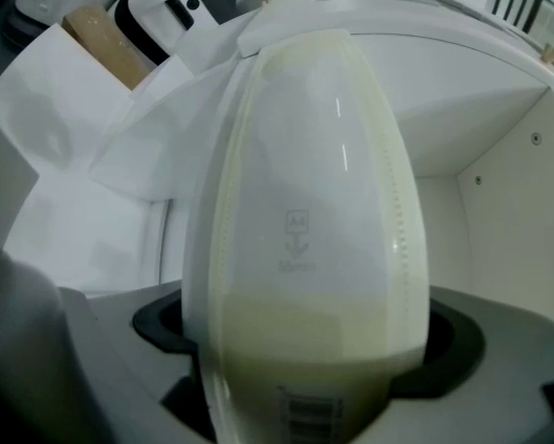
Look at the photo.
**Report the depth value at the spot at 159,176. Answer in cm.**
Looks like 27.6 centimeters.

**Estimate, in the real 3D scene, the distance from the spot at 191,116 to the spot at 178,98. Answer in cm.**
2.3 centimeters or so.

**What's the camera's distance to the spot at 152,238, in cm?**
Looks like 44.1 centimeters.

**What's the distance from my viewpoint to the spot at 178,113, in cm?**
About 13.1 centimeters from the camera.

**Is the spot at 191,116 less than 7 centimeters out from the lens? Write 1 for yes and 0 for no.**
0

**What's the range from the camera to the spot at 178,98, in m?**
0.114 meters, roughly.

